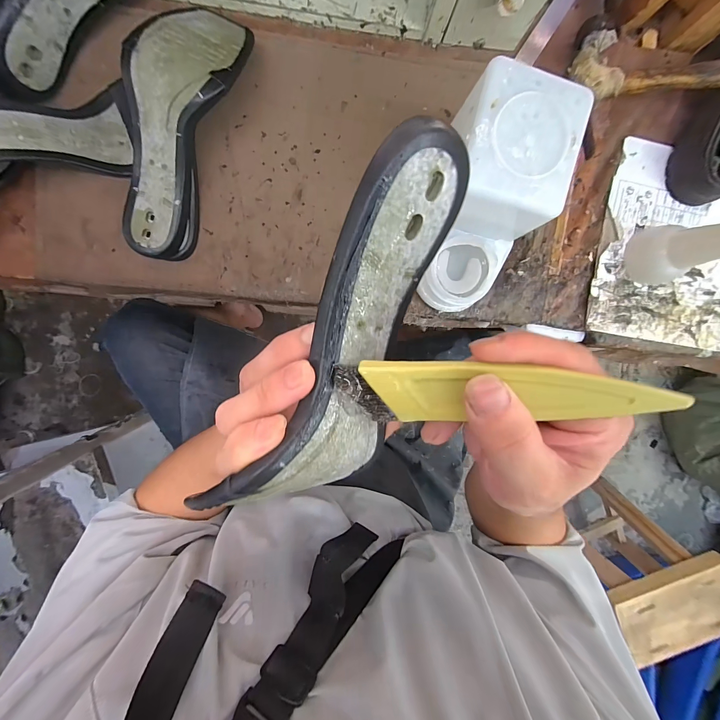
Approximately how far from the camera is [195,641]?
188mm

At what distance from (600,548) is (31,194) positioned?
1.793 meters

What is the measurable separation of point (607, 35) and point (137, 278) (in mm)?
590

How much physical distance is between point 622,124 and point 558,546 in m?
0.486

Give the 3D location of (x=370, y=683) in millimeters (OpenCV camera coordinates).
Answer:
(6, 189, 184)

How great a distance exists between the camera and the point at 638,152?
388 mm

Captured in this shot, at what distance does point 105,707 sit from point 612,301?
574mm

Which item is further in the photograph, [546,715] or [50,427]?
[50,427]

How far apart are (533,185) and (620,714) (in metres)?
0.375

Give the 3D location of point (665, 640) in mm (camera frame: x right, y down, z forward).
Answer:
(735, 672, 757)

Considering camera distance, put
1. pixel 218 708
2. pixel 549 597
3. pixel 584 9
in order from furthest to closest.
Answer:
pixel 584 9, pixel 549 597, pixel 218 708

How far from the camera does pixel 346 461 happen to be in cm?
16.6

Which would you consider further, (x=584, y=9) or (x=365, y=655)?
(x=584, y=9)

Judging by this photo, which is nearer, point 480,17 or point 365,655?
point 365,655

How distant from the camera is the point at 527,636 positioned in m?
0.222

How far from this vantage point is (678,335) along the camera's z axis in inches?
16.38

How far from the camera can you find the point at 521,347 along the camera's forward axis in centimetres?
12.9

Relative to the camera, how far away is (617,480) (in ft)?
3.986

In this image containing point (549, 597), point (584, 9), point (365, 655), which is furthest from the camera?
point (584, 9)

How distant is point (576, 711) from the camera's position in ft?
0.619

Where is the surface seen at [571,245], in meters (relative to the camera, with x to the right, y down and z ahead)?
(0.268, -0.145, 0.398)

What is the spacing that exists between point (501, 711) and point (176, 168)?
491 millimetres

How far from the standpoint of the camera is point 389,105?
0.360m
